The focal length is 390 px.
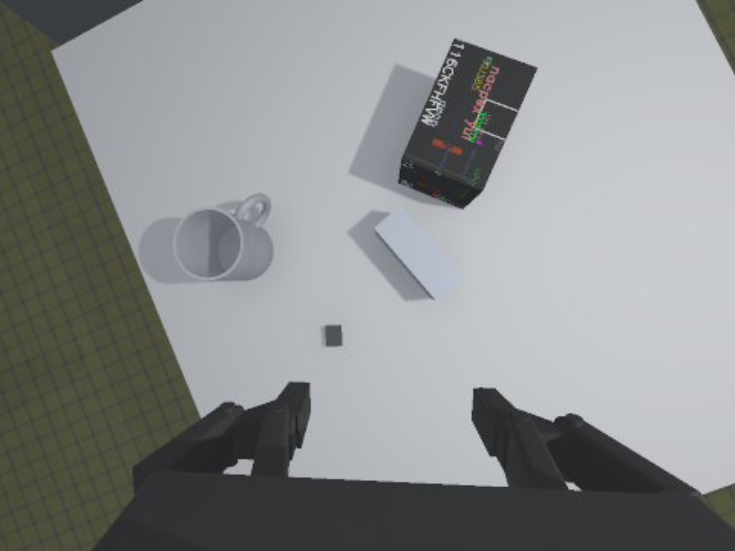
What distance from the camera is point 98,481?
3.711 feet

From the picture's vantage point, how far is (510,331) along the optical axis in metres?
0.478

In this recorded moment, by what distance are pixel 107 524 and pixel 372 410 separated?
46.41 inches

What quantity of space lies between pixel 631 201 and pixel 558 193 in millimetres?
82

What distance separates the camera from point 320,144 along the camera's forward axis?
491 millimetres

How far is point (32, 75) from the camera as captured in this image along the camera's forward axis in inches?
45.66

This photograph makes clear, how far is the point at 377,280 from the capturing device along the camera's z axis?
0.485 meters

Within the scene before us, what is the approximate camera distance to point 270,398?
1.602 ft

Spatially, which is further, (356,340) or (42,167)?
(42,167)

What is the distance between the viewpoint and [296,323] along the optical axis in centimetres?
48.9

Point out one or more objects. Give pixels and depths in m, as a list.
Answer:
- box [464, 123]: 0.386 m
- mug [219, 242]: 0.490 m
- block [417, 253]: 0.429 m

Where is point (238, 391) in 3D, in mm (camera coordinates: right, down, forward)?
(-168, 149, 490)

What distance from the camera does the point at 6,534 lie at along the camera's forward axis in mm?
1141

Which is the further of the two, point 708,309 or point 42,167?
point 42,167

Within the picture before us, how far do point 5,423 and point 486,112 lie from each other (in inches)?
62.66

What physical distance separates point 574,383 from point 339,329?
28.3cm

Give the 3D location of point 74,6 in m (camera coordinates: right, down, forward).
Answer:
(-0.409, -0.374, 0.516)
